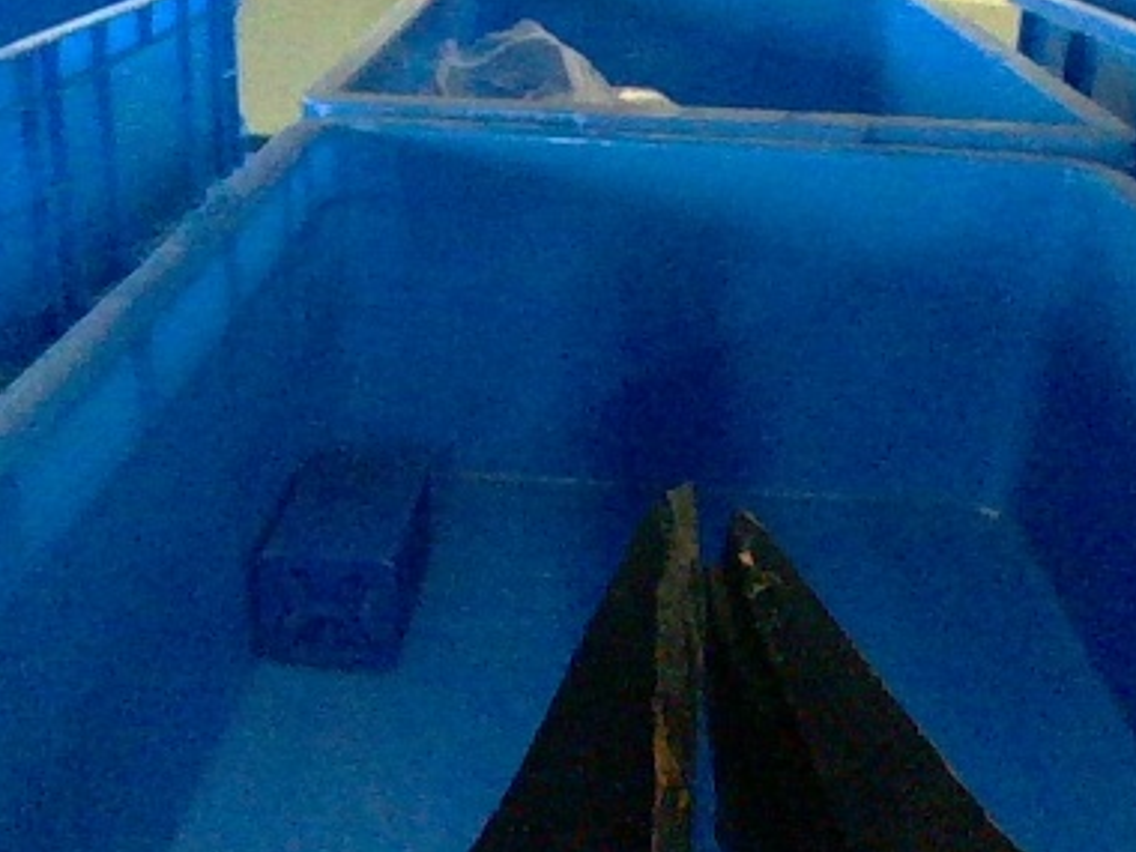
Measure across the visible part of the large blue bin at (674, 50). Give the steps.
True span ≈ 33.9 cm
Edge pixels: (373, 33), (1035, 72)
Apparent span = sqrt((1035 - 373)^2 + (72 - 33)^2) = 663 px
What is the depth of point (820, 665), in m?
0.079
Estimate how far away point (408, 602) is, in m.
0.425
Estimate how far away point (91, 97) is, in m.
0.674
